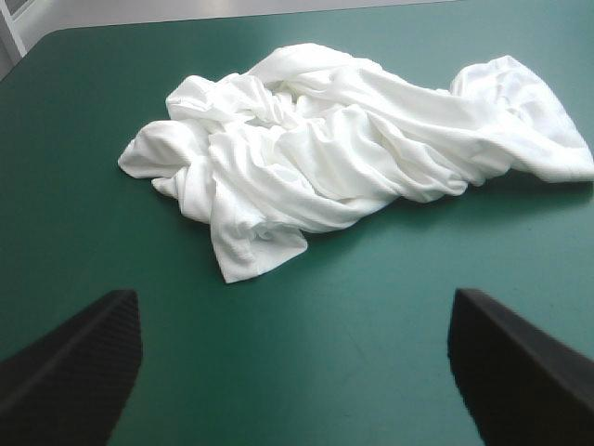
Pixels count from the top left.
Camera-to-spot at pixel (503, 377) range? Measure in meters. Tell me briefly.
Depth: 0.093 m.
How far does the T-shirt at (353, 150) lie from the point of view of this shot? Measure in meters. Tell me briefly.
About 0.332 m.
Calculate the distance from the spot at pixel (230, 297) to the T-shirt at (353, 150). Measure in meters. Tell me briefly.
Around 0.136 m, point to point.
How far is the spot at pixel (298, 146) from the spot at pixel (184, 326)? Measure in meters. Tell me briefly.
Roughly 0.144 m in a straight line.
Let me know the depth of the spot at pixel (249, 184). Measure in meters. Tell me briefly.
I'd say 0.301 m.
How much distance separates the camera from the spot at pixel (184, 326)? Measure in meters. Tell me briefly.
Depth: 0.267 m.
I'm trying to figure out how much farther back the spot at pixel (266, 111) is than the spot at pixel (230, 297). Any idea? Measure in meters. Tell me briefly.
Estimated 0.109 m.
